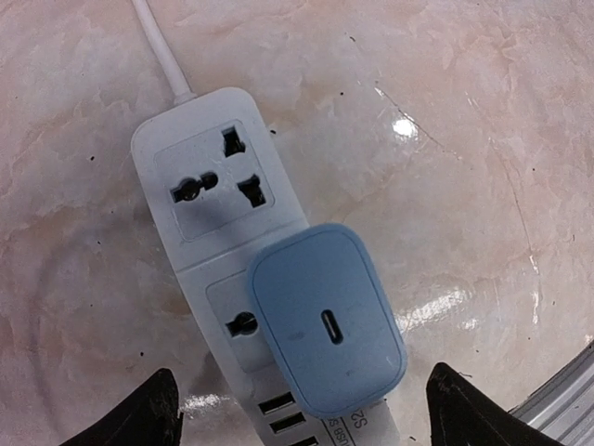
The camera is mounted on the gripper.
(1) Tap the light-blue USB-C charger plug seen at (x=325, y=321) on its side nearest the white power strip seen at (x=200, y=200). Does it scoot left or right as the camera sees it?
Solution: Right.
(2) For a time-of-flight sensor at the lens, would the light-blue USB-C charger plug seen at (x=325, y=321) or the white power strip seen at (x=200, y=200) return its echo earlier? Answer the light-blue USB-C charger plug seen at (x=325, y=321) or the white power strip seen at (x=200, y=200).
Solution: The light-blue USB-C charger plug.
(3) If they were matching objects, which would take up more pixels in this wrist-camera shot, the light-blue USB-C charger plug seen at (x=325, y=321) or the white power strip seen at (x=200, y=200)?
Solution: The light-blue USB-C charger plug.
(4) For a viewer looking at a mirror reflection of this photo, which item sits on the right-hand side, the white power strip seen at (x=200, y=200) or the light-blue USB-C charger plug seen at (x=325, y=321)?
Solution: The white power strip.
